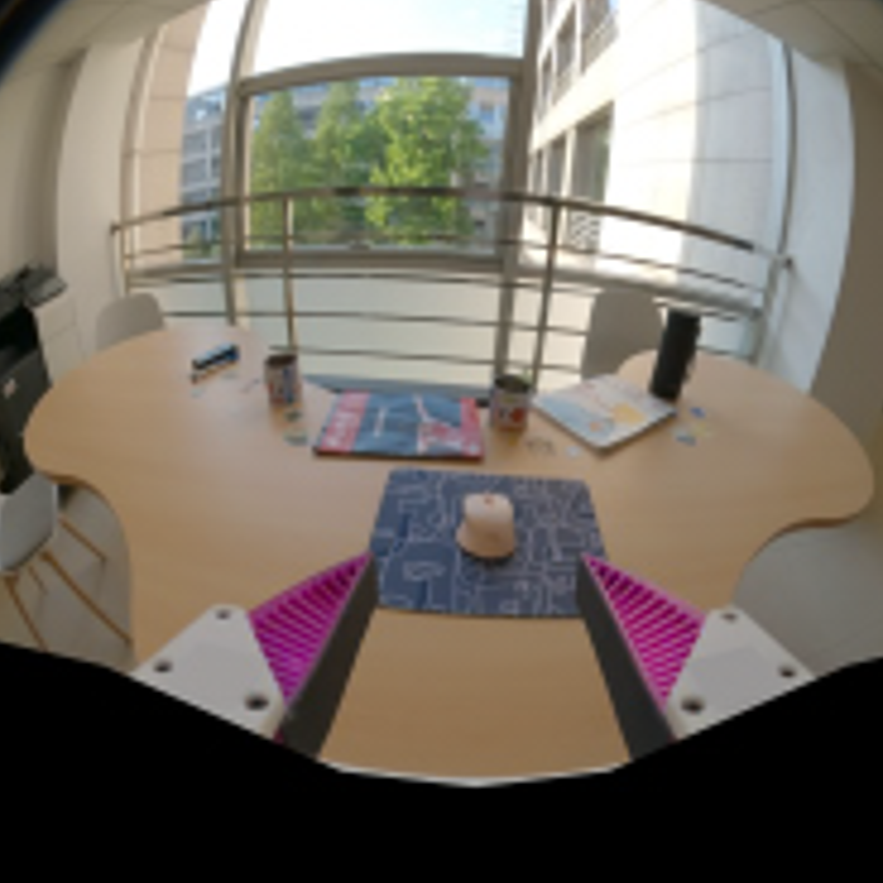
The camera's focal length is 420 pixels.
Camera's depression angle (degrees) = 35
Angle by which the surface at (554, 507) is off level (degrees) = 2
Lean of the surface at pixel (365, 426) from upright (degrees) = 89
